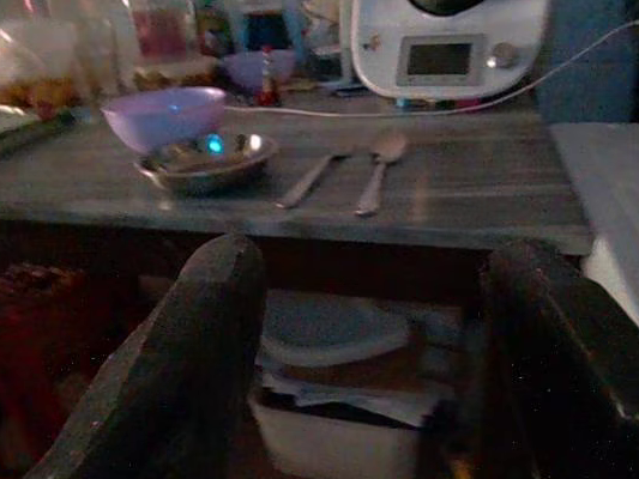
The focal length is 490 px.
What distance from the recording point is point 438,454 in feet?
2.856

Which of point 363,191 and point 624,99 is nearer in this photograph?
point 363,191

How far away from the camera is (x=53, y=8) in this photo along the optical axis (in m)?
0.930

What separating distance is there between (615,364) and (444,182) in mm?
392

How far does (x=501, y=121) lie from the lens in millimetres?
599

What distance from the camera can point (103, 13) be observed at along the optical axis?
96.1 cm

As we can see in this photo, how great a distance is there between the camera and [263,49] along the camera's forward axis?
972mm

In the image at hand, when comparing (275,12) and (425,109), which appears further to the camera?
(275,12)

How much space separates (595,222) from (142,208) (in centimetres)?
37.6

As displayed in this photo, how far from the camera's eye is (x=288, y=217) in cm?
40.2

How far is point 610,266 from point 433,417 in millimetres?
569

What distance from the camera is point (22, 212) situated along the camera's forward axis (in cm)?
48.2

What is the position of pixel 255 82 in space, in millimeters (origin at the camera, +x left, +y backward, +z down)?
(111, -855, -277)

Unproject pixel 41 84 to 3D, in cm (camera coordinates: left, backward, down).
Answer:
(46.7, -83.3, -26.1)

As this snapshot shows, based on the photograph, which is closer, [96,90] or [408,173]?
[408,173]

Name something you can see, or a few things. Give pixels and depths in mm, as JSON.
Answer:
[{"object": "steel bowl", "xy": [205, 159], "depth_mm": 528}]

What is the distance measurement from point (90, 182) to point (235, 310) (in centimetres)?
50.2

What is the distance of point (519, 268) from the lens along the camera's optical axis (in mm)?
85
